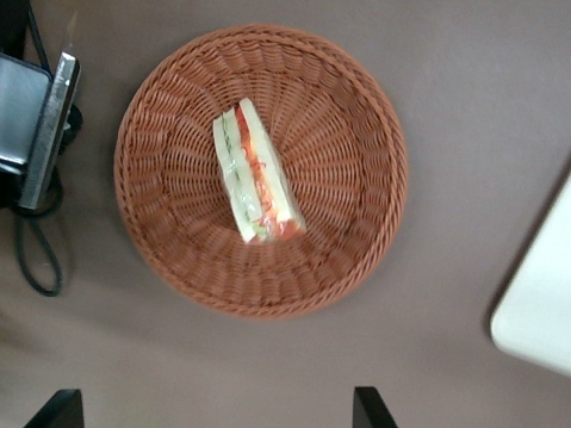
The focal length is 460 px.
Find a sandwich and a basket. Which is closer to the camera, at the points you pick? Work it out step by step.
Sandwich: pixel (254, 175), depth: about 41.8 cm
Basket: pixel (346, 130), depth: about 48.3 cm
Compare the depths: 41.8 < 48.3
Closer: sandwich
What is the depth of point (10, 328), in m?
0.59
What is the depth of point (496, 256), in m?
0.53
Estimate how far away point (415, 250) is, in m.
0.53
